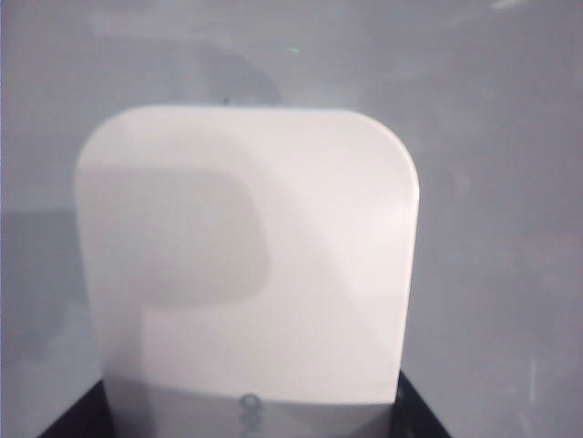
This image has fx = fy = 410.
Query: What would it take, sideways and vertically, for the arm to point at the eraser?
Result: left: 0.0 cm, up: 3.3 cm
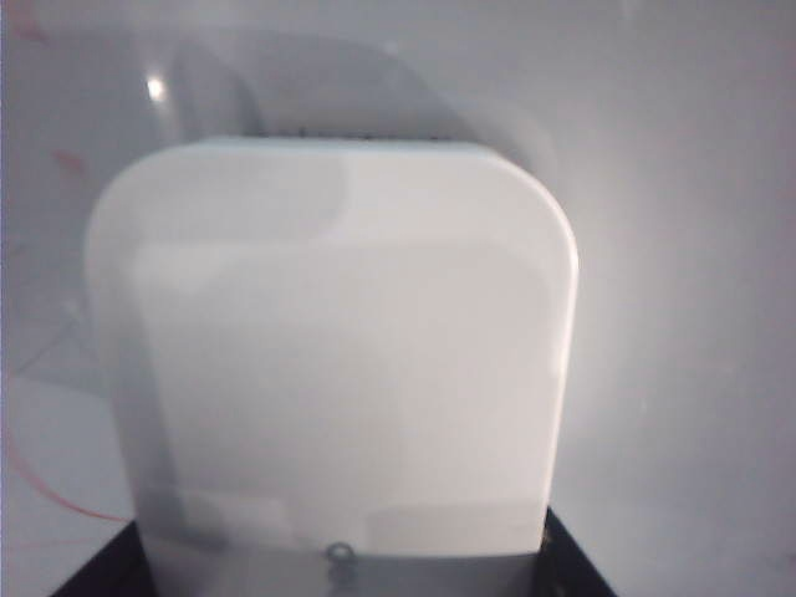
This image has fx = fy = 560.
Query: What would it take, sideways and vertically, for the arm to point at the eraser?
Result: left: 0.0 cm, up: 3.6 cm
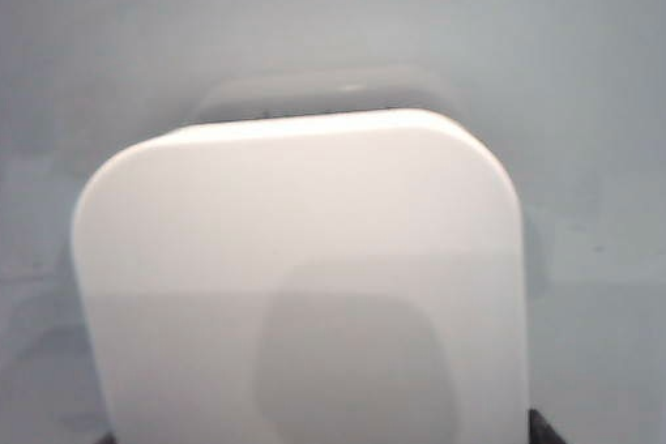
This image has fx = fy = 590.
Query: What would it take, sideways and vertically, for the arm to point at the eraser at <308, 321>?
Result: left: 0.3 cm, up: 2.6 cm
